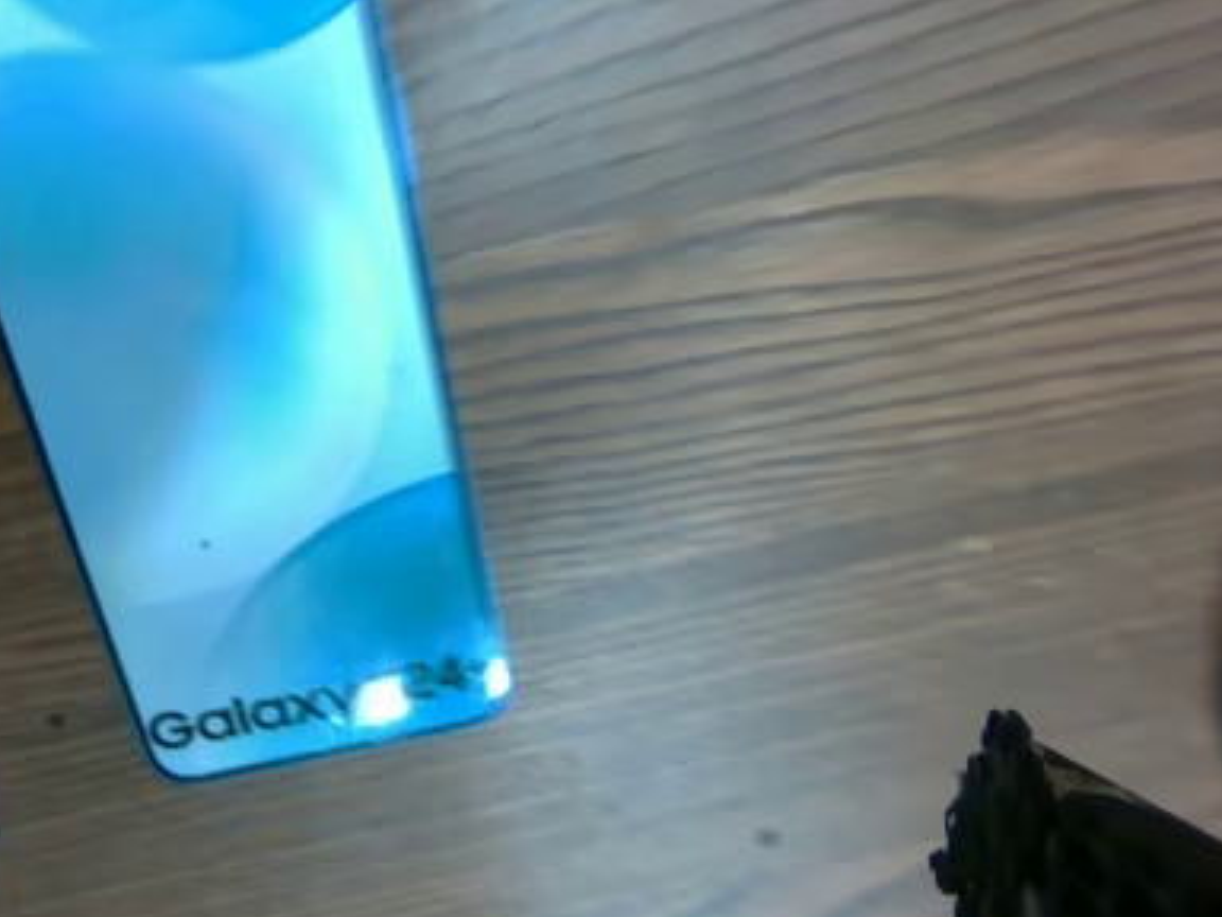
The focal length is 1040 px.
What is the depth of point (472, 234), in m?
0.188
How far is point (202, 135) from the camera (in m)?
0.168
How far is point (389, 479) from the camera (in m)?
0.192
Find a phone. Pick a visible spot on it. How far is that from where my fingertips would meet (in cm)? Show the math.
Where the fingertips would meet: pixel (475, 785), depth: about 9.5 cm
Phone: pixel (147, 68), depth: about 16.4 cm
Forward = object depth - fingertip depth = 16.4 - 9.5 = 6.9 cm
Right of the fingertips: about -5.3 cm
Down from the fingertips: about -8.9 cm
Total distance = sqrt(forward^2 + right^2 + down^2) = sqrt(6.9^2 + (-5.3)^2 + (-8.9)^2) = 12.4 cm
